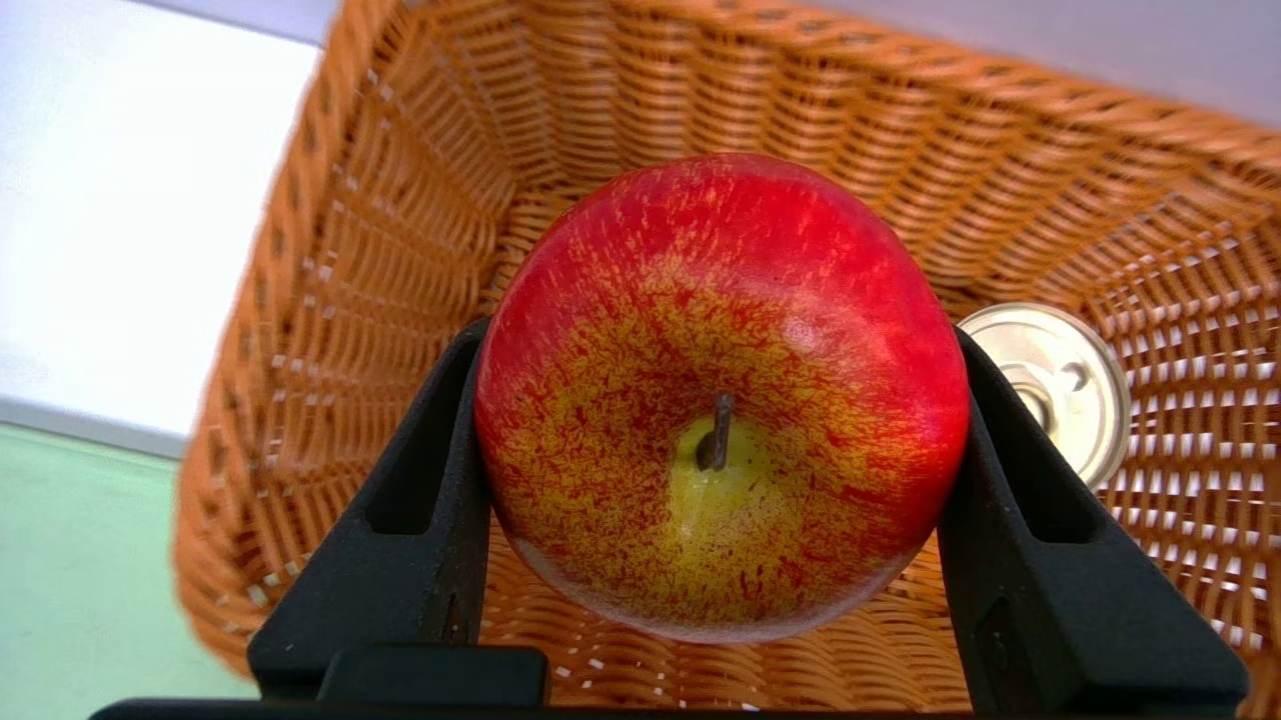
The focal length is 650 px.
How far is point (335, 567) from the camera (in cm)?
7.2
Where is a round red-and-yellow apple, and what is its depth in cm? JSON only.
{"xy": [718, 288], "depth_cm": 7.8}
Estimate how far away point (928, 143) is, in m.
0.199
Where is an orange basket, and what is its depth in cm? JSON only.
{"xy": [1078, 196], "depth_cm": 20.1}
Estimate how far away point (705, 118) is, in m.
0.207
